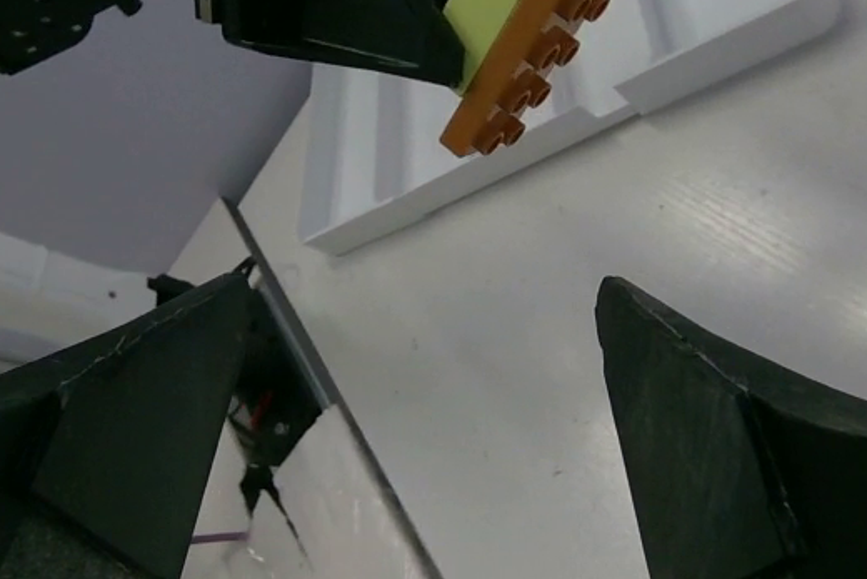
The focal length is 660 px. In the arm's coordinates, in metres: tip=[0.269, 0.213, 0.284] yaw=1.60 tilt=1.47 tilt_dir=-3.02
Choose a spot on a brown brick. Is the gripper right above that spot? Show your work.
Brown brick: at (529, 59)
Where the gripper would land: (794, 461)
Gap right in the image ≈ 0.025 m (measured in the arm's xy plane; from this camera angle, the point appears left of the landing spot)
Gap up in the image ≈ 0.064 m
Image right, in the arm's axes = (cos(yaw), sin(yaw)) = (cos(1.60), sin(1.60)) = (-0.029, 1.000)
Image up, in the arm's axes = (-sin(yaw), cos(yaw)) = (-1.000, -0.029)
Move = gap right × image right + gap up × image up = 0.025 × (-0.029, 1.000) + 0.064 × (-1.000, -0.029) = (-0.065, 0.023) m
Goal = tip + move = (0.269, 0.213) + (-0.065, 0.023) = (0.204, 0.236) m
Distance to move = √((-0.065)² + 0.023²) = 0.069 m
Lined up (within 0.02 m)? 0.069 ≥ 0.02, so no
